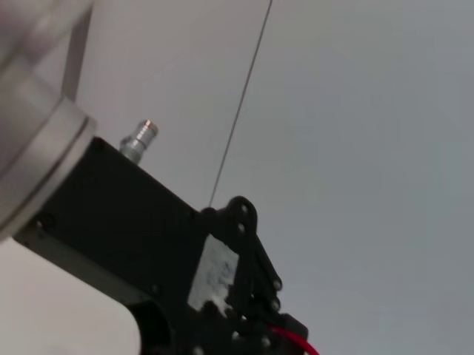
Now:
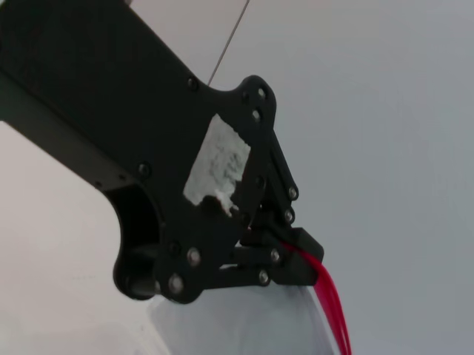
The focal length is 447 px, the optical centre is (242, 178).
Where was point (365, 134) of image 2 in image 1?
[387, 147]
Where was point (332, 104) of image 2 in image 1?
[352, 123]
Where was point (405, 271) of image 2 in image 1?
[448, 270]
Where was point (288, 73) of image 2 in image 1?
[306, 101]
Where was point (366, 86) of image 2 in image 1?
[381, 102]
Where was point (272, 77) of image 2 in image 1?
[292, 106]
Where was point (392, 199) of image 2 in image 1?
[424, 204]
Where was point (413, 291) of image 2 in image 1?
[459, 289]
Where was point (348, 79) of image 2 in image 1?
[362, 98]
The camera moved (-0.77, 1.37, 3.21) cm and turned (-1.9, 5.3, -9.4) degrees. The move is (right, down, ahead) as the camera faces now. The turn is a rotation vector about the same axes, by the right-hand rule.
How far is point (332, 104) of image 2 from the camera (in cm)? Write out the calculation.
Same point in image 1: (352, 123)
Lens distortion: small
Without the rotation = (352, 123) rotated by (1.9, -5.3, 9.4) degrees = (318, 124)
Disparity in y = 124 - 104 = 20 px
Pixels from centre = 124 - 178 = -54 px
Depth = (focal length * move down - pixels from centre * move ahead) / disparity = (447 * 1.37 - (-54) * 3.21) / 20 = (612.39 - (-173.34)) / 20 = 785.73 / 20 = 39.3 cm
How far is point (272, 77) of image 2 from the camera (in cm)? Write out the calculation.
Same point in image 1: (292, 106)
Lens distortion: small
Without the rotation = (292, 106) rotated by (1.9, -5.3, 9.4) degrees = (263, 97)
Disparity in y = 97 - 77 = 20 px
Pixels from centre = 97 - 178 = -81 px
Depth = (focal length * move down - pixels from centre * move ahead) / disparity = (447 * 1.37 - (-81) * 3.21) / 20 = (612.39 - (-260.01)) / 20 = 872.4 / 20 = 43.6 cm
